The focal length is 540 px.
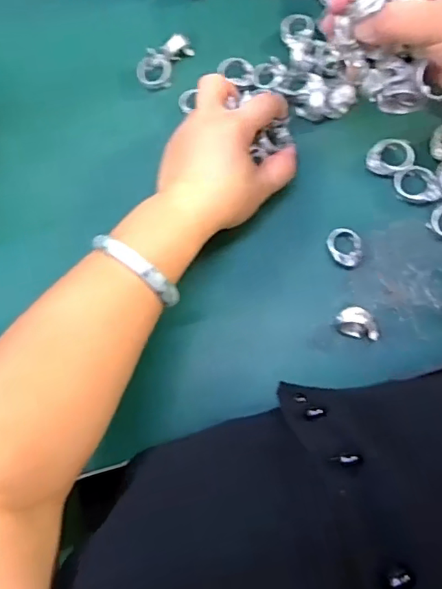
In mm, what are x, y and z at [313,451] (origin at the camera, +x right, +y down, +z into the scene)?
(41, 67, 253)

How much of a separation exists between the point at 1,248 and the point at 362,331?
12.16 inches

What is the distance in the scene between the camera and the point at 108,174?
465 mm

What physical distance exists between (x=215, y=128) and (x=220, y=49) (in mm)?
137

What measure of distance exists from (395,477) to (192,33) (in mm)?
384

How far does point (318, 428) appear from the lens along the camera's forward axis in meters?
0.269

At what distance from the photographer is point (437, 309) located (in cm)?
38.5

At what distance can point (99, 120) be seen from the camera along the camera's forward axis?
0.454 metres

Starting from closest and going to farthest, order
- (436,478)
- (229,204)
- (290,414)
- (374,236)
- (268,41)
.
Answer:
(436,478) < (290,414) < (229,204) < (374,236) < (268,41)

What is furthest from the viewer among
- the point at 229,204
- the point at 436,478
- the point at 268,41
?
the point at 268,41

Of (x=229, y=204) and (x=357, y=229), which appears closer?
(x=229, y=204)

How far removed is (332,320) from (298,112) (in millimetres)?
166

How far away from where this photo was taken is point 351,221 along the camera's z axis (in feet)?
1.309

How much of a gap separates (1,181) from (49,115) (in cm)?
7.1

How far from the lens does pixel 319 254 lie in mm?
400

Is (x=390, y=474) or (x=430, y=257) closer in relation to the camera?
(x=390, y=474)

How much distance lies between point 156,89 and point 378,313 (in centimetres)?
26.0

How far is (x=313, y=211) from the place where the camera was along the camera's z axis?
0.403 m

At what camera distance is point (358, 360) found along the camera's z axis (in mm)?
388

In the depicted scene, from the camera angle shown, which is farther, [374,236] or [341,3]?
[374,236]

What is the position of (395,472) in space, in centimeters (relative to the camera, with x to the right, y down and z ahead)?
(7.0, 7.0, 23.2)

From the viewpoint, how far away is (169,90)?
0.446 meters

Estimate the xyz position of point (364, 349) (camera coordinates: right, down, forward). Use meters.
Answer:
(0.100, 0.035, 0.388)
